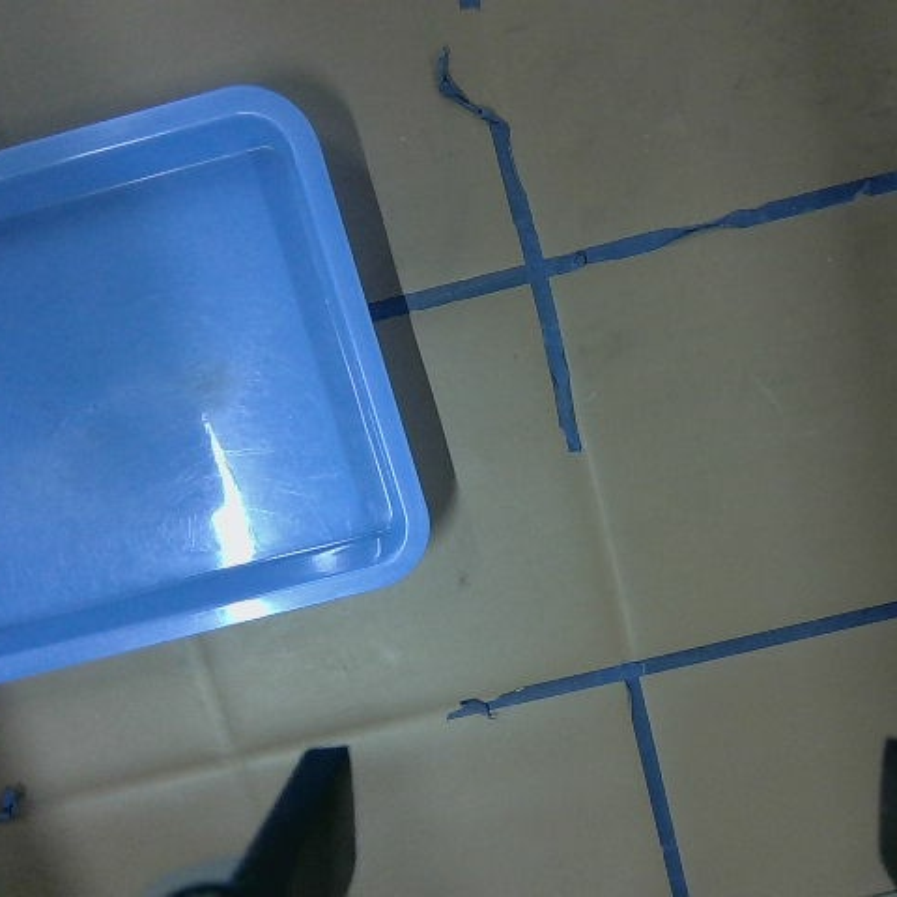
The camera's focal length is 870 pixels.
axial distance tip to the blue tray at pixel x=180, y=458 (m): 0.329
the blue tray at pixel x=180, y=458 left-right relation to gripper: left
